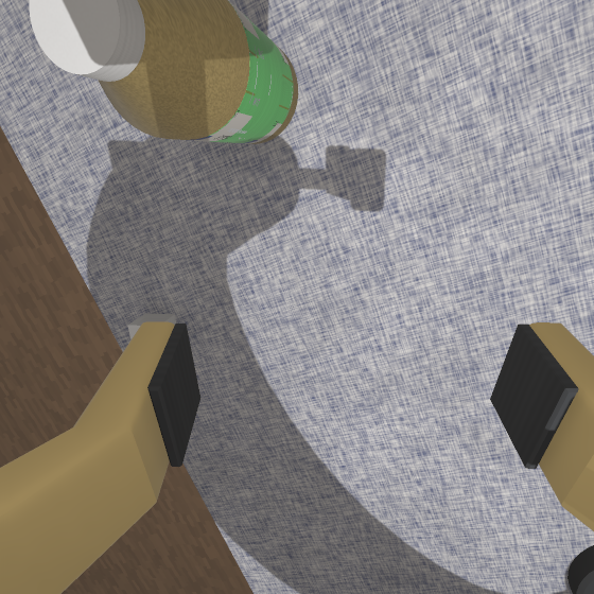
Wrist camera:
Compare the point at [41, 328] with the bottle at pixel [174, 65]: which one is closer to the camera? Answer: the bottle at pixel [174, 65]
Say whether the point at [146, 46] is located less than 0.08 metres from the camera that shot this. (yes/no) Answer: no
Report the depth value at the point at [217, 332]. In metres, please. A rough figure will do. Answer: 0.33 metres
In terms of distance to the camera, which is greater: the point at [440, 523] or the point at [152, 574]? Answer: the point at [152, 574]
